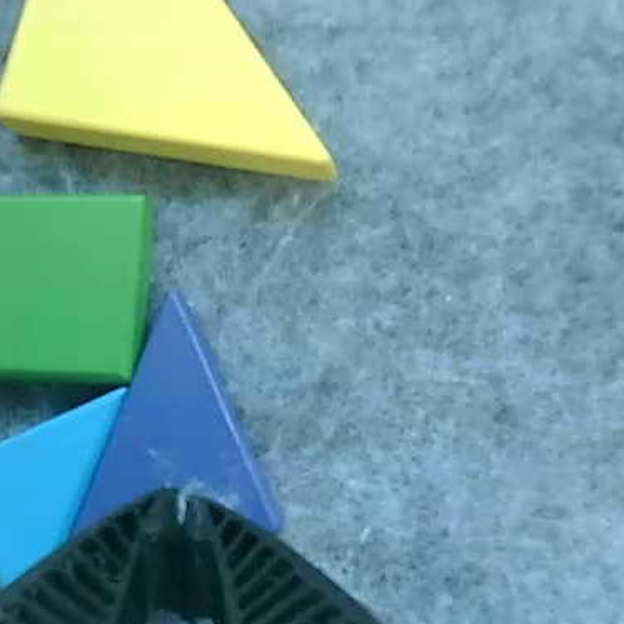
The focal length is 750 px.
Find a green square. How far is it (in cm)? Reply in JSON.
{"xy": [54, 292], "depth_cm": 13.7}
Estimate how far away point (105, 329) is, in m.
0.134
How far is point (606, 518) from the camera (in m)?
0.126
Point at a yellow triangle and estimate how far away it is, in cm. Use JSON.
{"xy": [132, 59], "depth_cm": 14.1}
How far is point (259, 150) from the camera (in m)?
0.135
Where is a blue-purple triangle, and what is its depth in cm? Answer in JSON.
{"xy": [176, 436], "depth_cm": 12.9}
